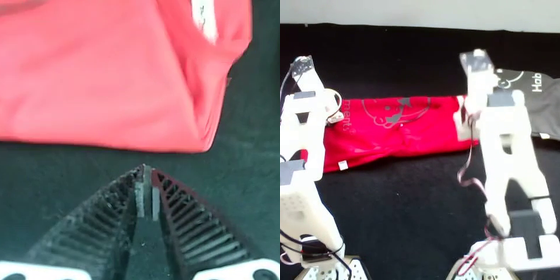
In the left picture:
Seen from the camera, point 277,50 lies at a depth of 192mm.
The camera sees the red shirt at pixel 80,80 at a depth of 185mm.
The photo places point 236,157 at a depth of 207mm.
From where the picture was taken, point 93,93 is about 185mm away.
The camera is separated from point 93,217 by 100mm.
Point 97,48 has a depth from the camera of 182mm.
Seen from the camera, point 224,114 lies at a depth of 203mm.
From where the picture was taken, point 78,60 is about 184mm away.
